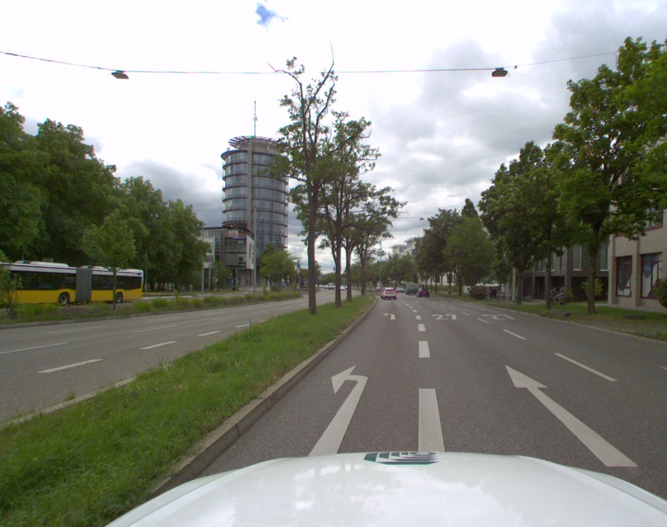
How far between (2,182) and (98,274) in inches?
343

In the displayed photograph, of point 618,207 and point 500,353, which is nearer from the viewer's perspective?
point 500,353

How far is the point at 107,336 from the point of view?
15033 millimetres

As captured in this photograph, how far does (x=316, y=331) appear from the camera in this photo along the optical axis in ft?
34.1

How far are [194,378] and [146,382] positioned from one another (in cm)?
56

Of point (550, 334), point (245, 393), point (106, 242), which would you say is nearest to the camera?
point (245, 393)

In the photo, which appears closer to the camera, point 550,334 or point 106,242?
point 550,334

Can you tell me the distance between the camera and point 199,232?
7219 centimetres

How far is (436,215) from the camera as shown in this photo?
188 ft

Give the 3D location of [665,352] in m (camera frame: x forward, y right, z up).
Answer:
(8.99, 7.66, -2.00)

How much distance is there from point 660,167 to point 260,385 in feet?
38.5

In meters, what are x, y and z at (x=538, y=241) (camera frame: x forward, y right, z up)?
(30.30, 15.17, 1.61)

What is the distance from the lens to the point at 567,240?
24757 mm

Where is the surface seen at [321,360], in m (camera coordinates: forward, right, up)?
(8.98, -0.18, -1.98)

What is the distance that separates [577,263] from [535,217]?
71.0ft

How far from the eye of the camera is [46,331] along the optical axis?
17524mm

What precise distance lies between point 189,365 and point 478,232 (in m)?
44.4

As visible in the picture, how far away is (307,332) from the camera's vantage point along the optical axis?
1121 cm

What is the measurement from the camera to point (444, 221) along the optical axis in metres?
56.2

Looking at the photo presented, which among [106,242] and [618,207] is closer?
[618,207]

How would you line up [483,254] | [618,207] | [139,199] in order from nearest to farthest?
[618,207] < [483,254] < [139,199]

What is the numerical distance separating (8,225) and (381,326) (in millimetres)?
29171

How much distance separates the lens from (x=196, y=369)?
22.3 feet
